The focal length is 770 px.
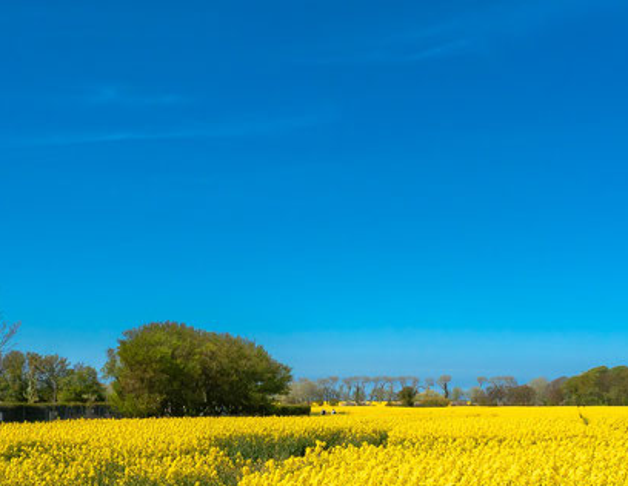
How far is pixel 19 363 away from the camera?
3080 inches

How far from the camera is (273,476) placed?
12.4 metres

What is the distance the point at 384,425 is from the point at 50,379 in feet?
186

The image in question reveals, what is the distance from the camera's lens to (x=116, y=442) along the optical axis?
21.2 m

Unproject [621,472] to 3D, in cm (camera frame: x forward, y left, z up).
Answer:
(1174, -461, -348)

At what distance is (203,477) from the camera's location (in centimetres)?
1503

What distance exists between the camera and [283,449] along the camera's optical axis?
23.6 m

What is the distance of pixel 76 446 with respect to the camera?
20.5 m

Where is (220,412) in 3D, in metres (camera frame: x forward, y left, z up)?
(43.47, 5.33, -9.73)

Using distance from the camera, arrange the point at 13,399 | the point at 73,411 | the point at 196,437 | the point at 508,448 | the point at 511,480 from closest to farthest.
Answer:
the point at 511,480 → the point at 508,448 → the point at 196,437 → the point at 73,411 → the point at 13,399

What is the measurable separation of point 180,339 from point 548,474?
34690mm

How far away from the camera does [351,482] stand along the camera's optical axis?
1145cm

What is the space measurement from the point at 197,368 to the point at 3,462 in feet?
85.2

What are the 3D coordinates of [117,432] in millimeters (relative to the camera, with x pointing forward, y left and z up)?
(23832, 6182, -5995)

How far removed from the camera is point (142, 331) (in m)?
45.2

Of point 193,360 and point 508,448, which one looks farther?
point 193,360

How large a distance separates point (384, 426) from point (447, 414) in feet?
36.6

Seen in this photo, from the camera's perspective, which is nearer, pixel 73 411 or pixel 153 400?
pixel 153 400

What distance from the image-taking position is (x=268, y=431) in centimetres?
2633

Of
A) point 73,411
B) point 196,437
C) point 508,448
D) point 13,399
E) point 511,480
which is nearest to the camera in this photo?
point 511,480

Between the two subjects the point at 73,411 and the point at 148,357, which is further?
the point at 73,411

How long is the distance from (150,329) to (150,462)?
98.9 feet

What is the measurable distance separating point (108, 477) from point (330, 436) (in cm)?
1299
